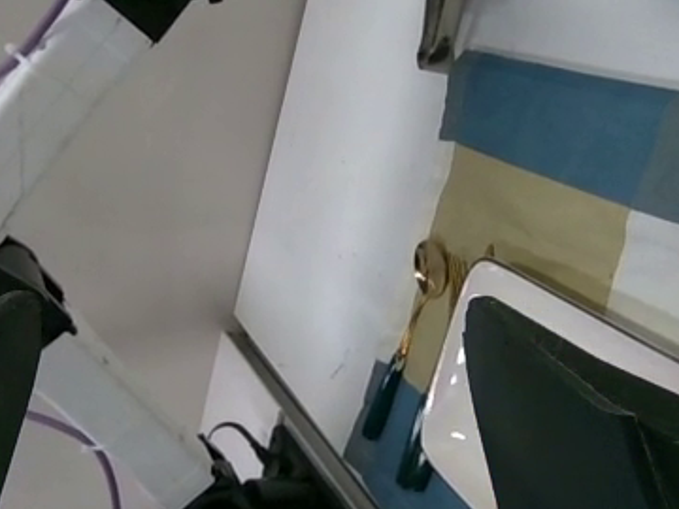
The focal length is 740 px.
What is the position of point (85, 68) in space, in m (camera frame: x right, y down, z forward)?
(-0.161, -0.118, 0.452)

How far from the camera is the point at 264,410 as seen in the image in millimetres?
821

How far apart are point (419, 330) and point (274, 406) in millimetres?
257

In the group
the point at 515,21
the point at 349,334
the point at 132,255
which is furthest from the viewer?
the point at 132,255

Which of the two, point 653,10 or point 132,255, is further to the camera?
point 132,255

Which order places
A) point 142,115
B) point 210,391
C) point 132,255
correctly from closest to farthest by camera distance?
1. point 142,115
2. point 132,255
3. point 210,391

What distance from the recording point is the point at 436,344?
1.894 feet

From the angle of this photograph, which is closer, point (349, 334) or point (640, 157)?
point (640, 157)

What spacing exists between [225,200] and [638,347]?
58.7 centimetres

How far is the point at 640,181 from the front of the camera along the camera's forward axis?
16.54 inches

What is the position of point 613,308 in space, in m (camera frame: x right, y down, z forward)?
(0.155, 0.030, 0.436)

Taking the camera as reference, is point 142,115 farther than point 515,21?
Yes

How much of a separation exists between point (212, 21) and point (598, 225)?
52.7 cm

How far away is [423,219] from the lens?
0.605m

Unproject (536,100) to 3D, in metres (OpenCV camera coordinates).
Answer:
(0.128, -0.101, 0.491)

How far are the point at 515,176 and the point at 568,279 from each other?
82 millimetres

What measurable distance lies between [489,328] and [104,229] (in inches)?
30.08

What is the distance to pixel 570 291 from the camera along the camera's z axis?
1.521 ft

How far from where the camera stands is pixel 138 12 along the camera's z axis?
0.449 metres

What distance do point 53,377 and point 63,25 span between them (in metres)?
0.242

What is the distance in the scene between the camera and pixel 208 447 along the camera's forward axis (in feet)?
2.095

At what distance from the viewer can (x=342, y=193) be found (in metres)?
0.726

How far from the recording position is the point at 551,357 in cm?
10.9
